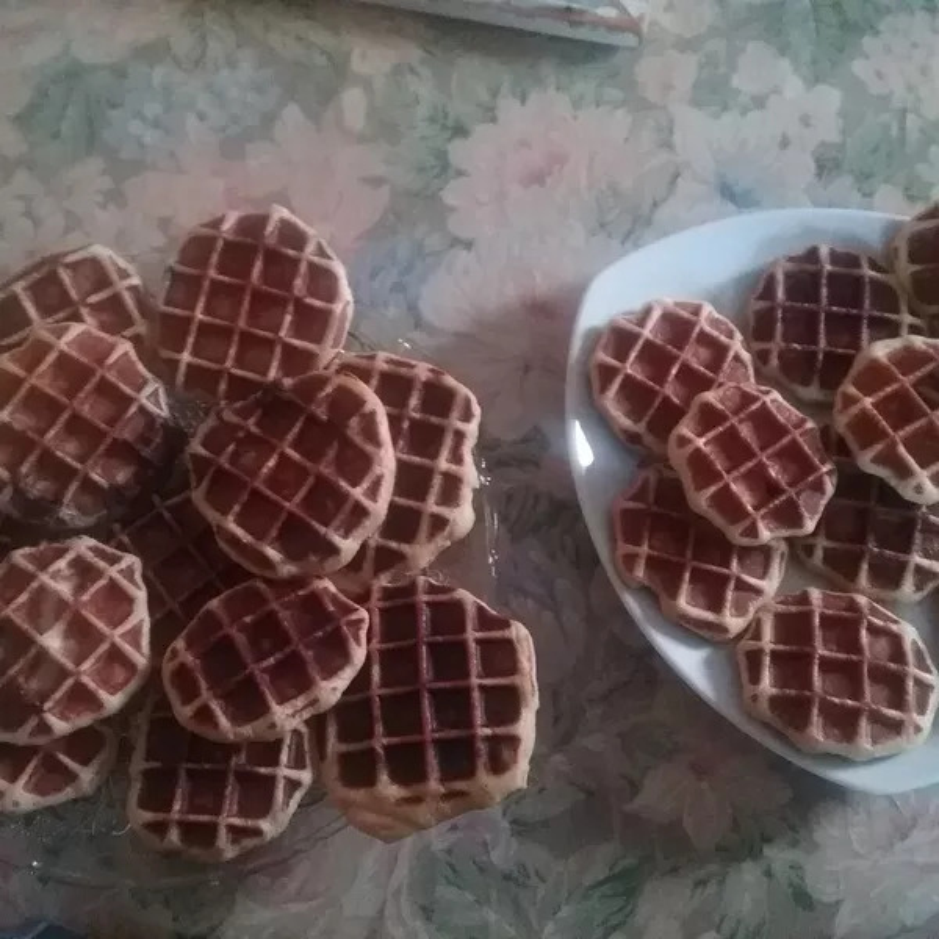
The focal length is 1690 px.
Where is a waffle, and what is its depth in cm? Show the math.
Pixel: (431, 712)
Edge pixels: (377, 834), (478, 600)
Size in the image = √((478 - 377)² + (834 - 600)²) = 255 px
Actual size ≈ 9.2 cm
Depth = focal length × actual size / size in the image = 1690 × 9.2 / 255 = 61.0 cm
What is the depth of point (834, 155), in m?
0.756
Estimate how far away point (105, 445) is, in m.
0.612
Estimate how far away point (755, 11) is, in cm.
77.3
